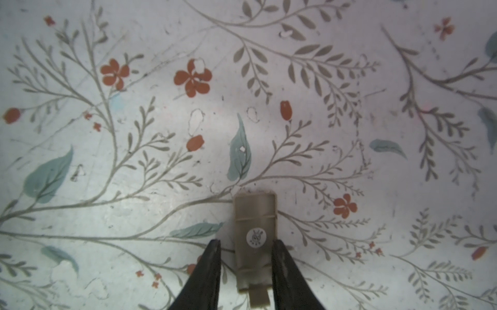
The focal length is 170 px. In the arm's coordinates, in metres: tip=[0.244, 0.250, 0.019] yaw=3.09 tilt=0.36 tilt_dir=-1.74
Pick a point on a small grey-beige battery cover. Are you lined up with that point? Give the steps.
Small grey-beige battery cover: at (254, 206)
Going straight down, the gripper lands at: (244, 246)
Gap right in the picture ≈ 0.006 m
Gap up in the picture ≈ 0.021 m
Picture right, in the arm's axes = (cos(yaw), sin(yaw)) = (cos(3.09), sin(3.09)) = (-0.999, 0.052)
Picture up, in the arm's axes = (-sin(yaw), cos(yaw)) = (-0.052, -0.999)
Move = gap right × picture right + gap up × picture up = 0.006 × (-0.999, 0.052) + 0.021 × (-0.052, -0.999) = (-0.007, -0.021) m
Target = tip + move = (0.244, 0.250) + (-0.007, -0.021) = (0.237, 0.229) m
Length of the move = √((-0.007)² + (-0.021)²) = 0.022 m
Lined up (within 0.02 m)? 0.022 ≥ 0.02, so no
